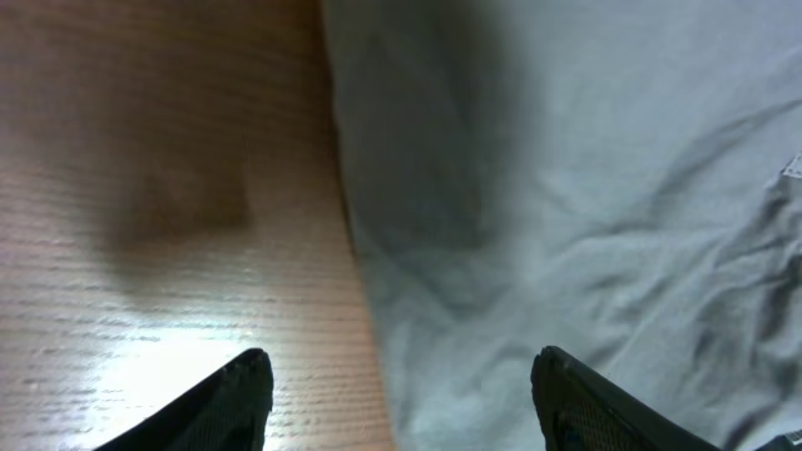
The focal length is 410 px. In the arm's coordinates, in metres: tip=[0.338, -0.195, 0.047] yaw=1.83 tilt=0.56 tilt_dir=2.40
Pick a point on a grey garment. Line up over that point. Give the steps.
Grey garment: at (572, 130)
Going straight down, the gripper lands at: (325, 296)
Error right in the image ≈ 0.094 m
Error up in the image ≈ 0.061 m
Image right, in the arm's axes = (cos(yaw), sin(yaw)) = (cos(1.83), sin(1.83)) = (-0.256, 0.967)
Image up, in the arm's axes = (-sin(yaw), cos(yaw)) = (-0.967, -0.256)
Move = error right · image right + error up · image up = 0.094 · (-0.256, 0.967) + 0.061 · (-0.967, -0.256) = (-0.083, 0.075) m
New position = tip + move = (0.338, -0.195) + (-0.083, 0.075) = (0.255, -0.120) m
Distance to move = √((-0.083)² + 0.075²) = 0.112 m
Lined up already (within 0.02 m)? 0.112 ≥ 0.02, so no
